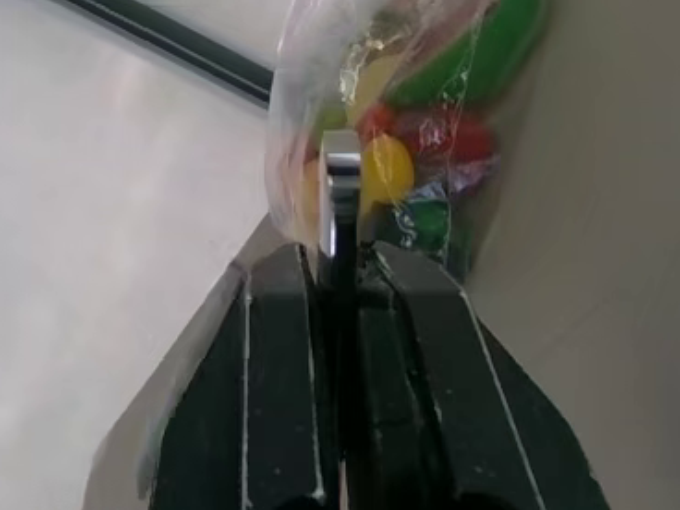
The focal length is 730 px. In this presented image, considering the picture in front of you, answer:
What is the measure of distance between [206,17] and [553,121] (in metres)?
0.515

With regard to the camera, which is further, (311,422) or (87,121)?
(87,121)

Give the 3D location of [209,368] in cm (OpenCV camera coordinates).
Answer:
(-1.2, 1.1, 6.9)

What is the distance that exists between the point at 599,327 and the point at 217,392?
267 millimetres

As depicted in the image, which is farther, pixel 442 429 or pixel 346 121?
pixel 346 121

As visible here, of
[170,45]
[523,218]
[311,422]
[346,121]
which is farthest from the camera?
[170,45]

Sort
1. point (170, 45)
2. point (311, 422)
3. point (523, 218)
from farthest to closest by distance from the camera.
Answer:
point (170, 45), point (523, 218), point (311, 422)

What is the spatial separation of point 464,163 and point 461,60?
56 millimetres

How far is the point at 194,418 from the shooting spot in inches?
2.53

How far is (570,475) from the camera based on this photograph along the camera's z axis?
0.210 ft

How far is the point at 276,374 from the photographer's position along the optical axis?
0.067 meters

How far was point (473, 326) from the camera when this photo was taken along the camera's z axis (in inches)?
2.94

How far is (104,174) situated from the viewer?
0.906 metres

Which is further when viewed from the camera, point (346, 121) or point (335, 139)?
point (346, 121)

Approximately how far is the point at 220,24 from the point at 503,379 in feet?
2.580

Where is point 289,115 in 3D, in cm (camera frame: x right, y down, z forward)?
(-3.7, -10.2, 52.3)

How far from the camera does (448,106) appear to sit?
39.4 centimetres

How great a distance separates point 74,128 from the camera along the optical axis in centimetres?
86.1

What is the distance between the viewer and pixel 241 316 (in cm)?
7.5

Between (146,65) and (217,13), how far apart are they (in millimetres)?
108

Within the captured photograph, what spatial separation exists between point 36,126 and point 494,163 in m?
0.652

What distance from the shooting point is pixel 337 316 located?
7.9 centimetres

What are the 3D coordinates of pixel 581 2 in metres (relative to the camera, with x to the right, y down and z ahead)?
(0.130, -0.137, 0.403)
